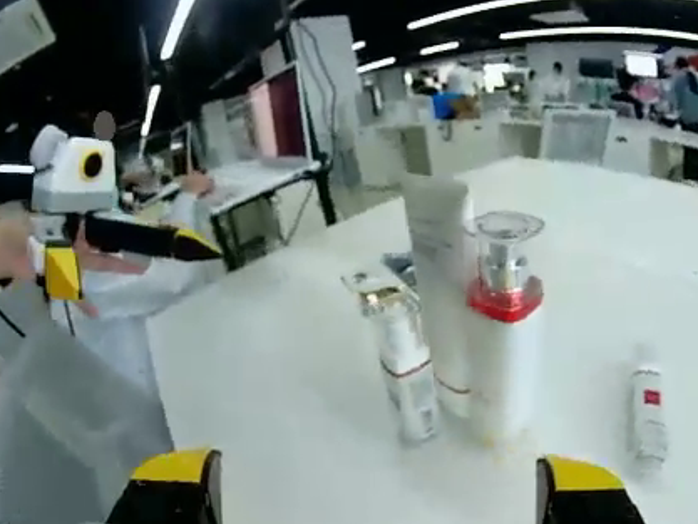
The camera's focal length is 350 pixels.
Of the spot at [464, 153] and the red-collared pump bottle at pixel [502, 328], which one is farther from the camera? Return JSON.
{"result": "spot at [464, 153]"}
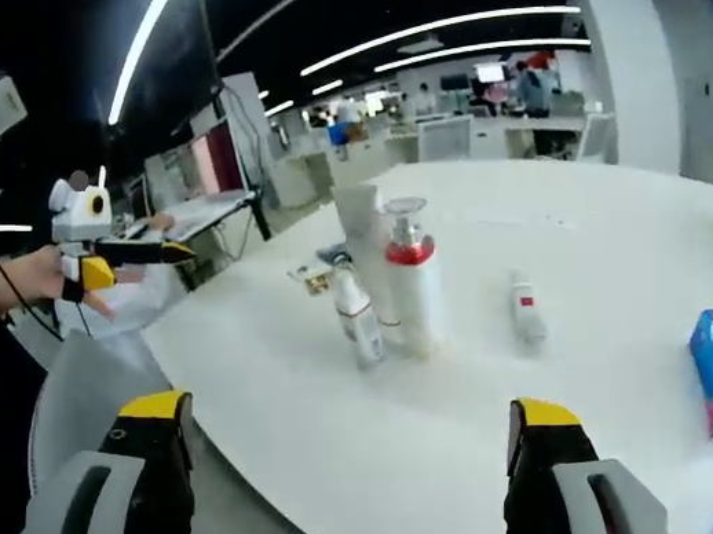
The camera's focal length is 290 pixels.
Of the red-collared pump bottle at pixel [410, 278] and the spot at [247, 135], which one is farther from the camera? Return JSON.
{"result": "spot at [247, 135]"}
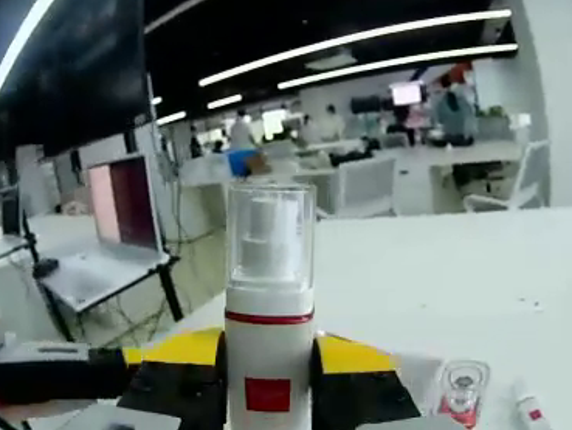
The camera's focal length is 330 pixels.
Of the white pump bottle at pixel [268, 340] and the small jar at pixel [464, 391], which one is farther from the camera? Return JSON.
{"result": "small jar"}
